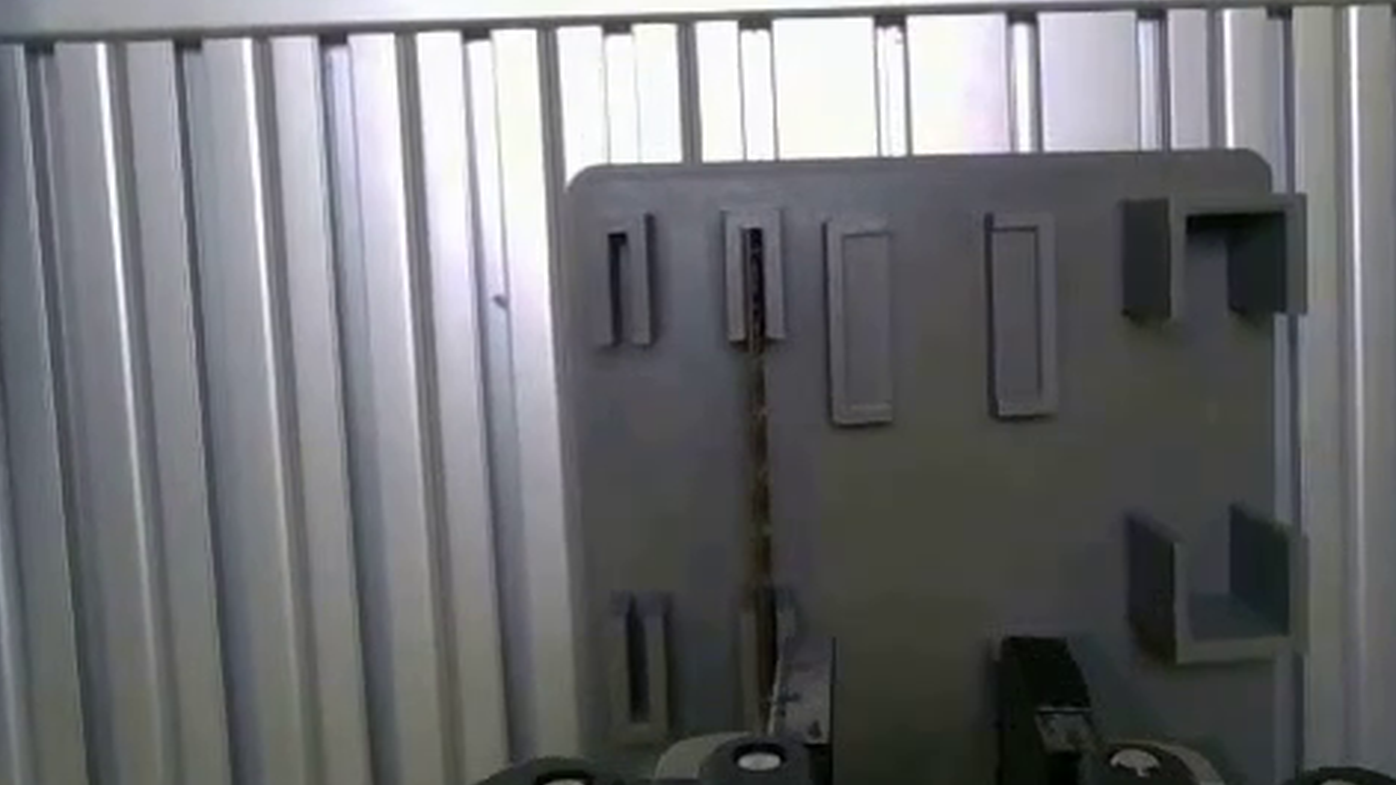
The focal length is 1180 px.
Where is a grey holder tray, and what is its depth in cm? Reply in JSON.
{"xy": [1021, 365], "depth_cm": 33.6}
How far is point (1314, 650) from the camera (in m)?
0.364
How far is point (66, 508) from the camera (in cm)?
32.9
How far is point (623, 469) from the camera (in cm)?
33.4
